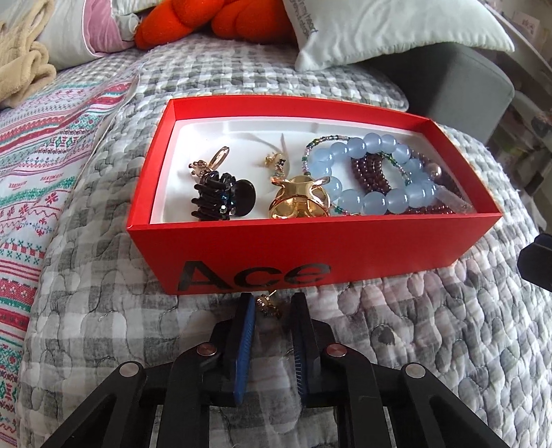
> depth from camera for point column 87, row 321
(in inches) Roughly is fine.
About 4 in.
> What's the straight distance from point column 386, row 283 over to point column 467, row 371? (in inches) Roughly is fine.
roughly 3 in
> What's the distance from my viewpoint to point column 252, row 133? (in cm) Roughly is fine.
Roughly 14 cm.
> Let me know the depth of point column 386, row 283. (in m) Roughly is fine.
It's 0.14 m away.
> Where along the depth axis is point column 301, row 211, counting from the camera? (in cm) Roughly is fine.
About 9 cm from the camera.
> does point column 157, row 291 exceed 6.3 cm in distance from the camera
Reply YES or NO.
YES
